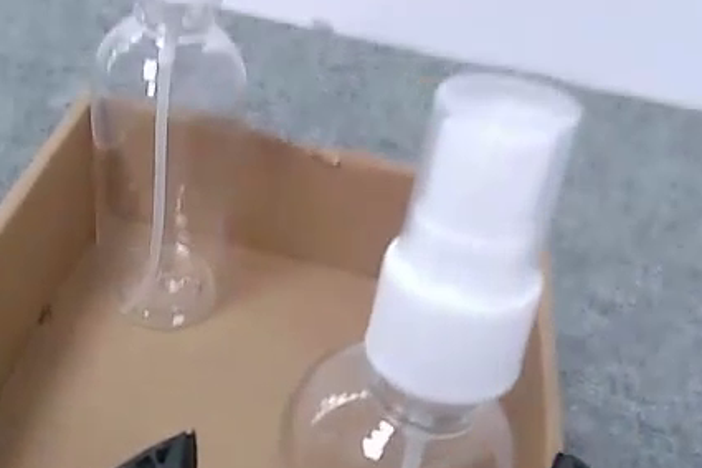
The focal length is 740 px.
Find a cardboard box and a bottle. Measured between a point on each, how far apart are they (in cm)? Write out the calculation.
Cardboard box: at (20, 389), depth ≈ 26.7 cm
Bottle: at (170, 71), depth ≈ 23.3 cm
Gap across the image ≈ 11.8 cm
Depth gap = 26.7 - 23.3 = 3.4 cm
Total distance = sqrt(gap across the image^2 + depth gap^2) = sqrt(11.8^2 + 3.4^2) = 12.3 cm
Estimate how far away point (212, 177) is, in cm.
26.8
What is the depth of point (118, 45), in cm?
23.6
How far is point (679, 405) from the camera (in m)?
0.295
